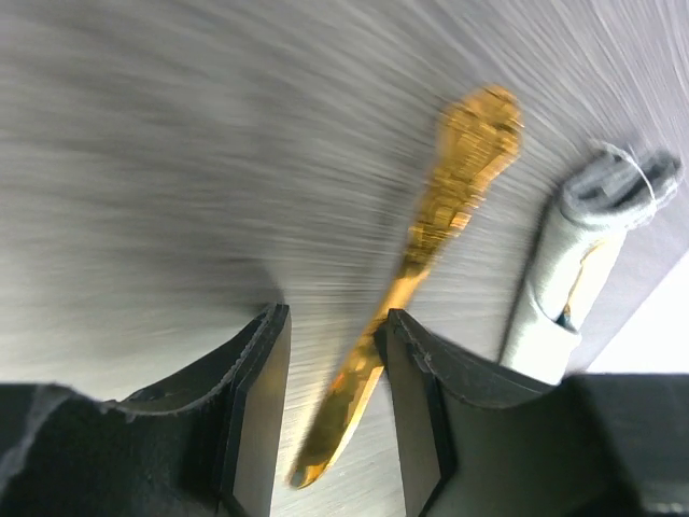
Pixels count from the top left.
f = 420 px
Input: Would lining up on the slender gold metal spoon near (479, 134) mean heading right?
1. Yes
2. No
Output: 1
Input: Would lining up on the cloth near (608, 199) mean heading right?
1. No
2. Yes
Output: 2
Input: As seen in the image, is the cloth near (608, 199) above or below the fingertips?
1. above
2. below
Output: 1
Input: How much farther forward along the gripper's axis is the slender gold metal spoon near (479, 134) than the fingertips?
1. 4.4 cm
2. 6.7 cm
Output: 1
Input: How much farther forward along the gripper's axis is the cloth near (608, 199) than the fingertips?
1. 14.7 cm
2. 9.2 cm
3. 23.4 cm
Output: 2
